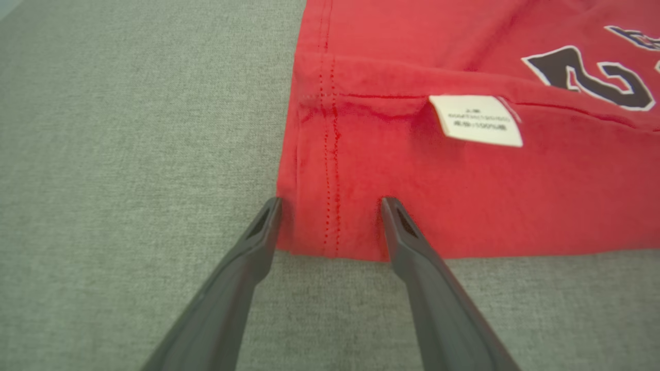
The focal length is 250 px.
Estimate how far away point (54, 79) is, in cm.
14.9
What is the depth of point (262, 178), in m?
0.112
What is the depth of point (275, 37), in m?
0.153
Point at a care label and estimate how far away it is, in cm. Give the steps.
Location: (477, 119)
Endpoints: (437, 114), (516, 122)
Apparent span = sqrt((516 - 437)^2 + (122 - 114)^2) = 79 px
Real span ≈ 2.6 cm
Distance = focal length * real span / apparent span = 250 * 2.6 / 79 = 8.2 cm
